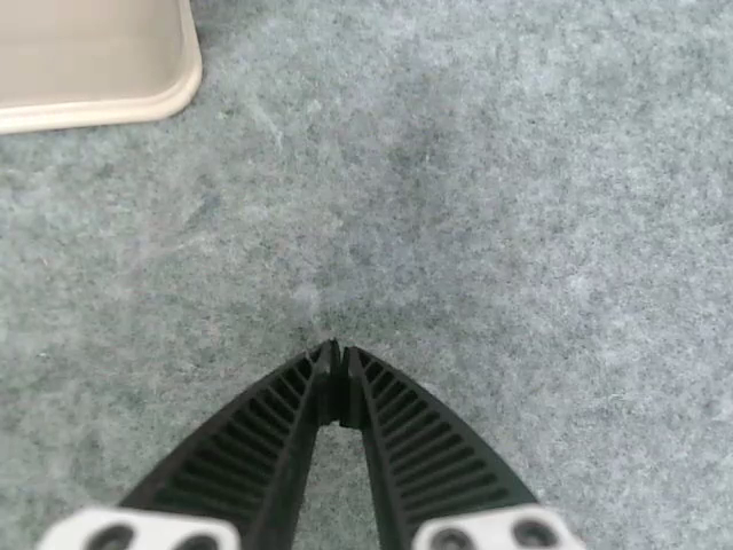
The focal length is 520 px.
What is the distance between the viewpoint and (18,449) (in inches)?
4.94

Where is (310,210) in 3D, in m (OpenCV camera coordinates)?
(-0.015, -0.017, 0.153)

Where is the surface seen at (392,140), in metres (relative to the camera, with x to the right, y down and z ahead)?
(0.010, -0.040, 0.163)

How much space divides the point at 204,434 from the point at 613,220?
14.4cm

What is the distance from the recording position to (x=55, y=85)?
0.133 metres

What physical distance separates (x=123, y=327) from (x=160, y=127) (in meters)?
0.057

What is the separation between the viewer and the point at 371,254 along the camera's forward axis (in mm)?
153

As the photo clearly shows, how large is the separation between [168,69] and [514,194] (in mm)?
109

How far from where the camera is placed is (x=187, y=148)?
15.0 centimetres

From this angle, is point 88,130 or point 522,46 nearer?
point 88,130

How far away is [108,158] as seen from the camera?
14.5 cm

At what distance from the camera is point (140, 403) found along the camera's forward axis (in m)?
0.133

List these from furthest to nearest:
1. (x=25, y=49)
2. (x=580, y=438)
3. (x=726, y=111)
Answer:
1. (x=726, y=111)
2. (x=580, y=438)
3. (x=25, y=49)

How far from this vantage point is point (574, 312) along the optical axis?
6.38 inches

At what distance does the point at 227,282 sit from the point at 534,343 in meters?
0.092

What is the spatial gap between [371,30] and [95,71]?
0.085 metres

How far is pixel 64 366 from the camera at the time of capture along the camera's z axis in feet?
0.432

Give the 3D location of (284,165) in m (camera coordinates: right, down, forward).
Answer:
(-0.023, -0.031, 0.154)

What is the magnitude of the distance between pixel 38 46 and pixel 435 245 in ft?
0.370

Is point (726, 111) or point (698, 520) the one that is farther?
point (726, 111)

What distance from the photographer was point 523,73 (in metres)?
0.178

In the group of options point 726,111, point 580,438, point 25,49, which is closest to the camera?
point 25,49
